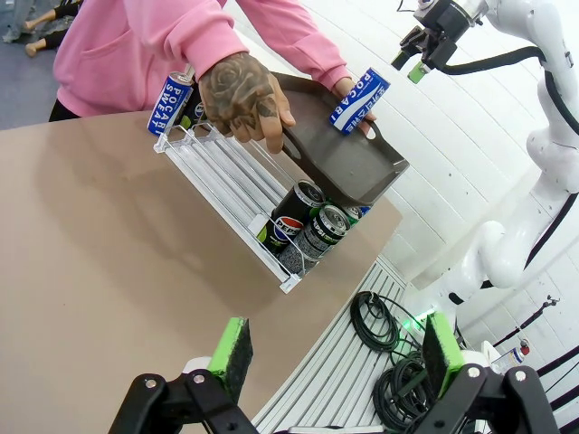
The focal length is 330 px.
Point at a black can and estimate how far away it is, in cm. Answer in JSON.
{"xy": [328, 226], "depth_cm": 48.7}
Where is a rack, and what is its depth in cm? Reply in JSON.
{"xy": [242, 190], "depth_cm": 65.8}
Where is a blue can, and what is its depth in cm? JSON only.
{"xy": [371, 86], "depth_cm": 55.0}
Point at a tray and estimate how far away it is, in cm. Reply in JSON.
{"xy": [355, 167], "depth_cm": 54.4}
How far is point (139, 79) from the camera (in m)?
0.630
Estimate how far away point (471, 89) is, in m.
1.532
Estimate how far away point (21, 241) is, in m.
0.322
